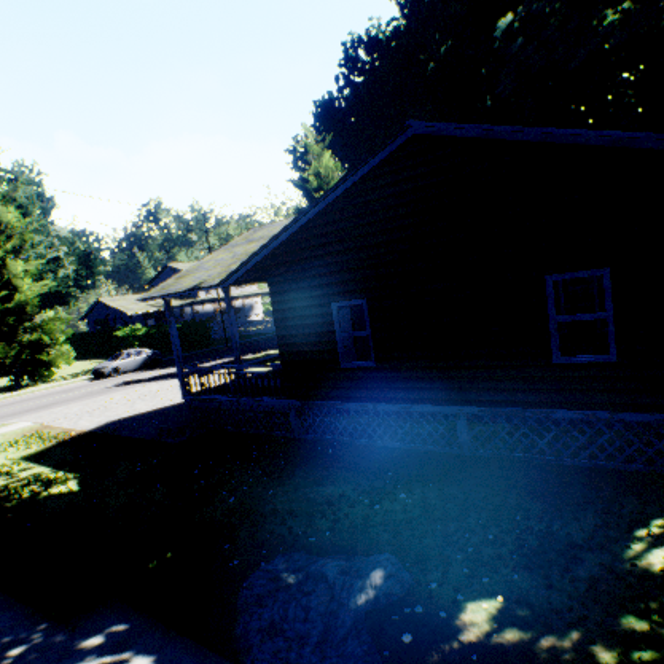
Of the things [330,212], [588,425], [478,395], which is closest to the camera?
[588,425]

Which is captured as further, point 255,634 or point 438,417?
point 438,417

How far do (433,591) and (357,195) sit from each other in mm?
8174

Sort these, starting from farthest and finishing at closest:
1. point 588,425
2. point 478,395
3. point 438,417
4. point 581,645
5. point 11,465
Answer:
point 11,465, point 438,417, point 478,395, point 588,425, point 581,645

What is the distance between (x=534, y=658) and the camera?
4.89 metres

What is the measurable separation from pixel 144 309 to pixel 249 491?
171 ft

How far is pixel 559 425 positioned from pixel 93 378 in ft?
113

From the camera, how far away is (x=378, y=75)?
4775cm

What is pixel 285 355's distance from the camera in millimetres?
13651

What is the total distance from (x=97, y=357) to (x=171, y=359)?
2230 cm

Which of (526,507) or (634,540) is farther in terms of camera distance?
(526,507)

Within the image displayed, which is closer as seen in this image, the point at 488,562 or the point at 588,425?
the point at 488,562

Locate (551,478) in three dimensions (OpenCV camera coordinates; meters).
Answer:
(3.94, 2.63, 8.95)

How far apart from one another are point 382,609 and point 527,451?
5.65m

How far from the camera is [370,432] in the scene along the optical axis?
12.4m

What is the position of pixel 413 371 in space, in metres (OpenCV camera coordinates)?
(1.80, 0.90, 11.21)

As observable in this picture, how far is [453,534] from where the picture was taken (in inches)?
294

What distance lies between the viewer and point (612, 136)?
25.2 feet

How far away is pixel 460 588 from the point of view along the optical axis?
619 cm

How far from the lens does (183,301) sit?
209ft

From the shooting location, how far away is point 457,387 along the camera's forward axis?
10.6 metres

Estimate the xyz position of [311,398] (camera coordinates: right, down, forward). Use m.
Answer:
(-0.54, 1.78, 13.32)

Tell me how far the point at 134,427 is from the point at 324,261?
10.6 metres
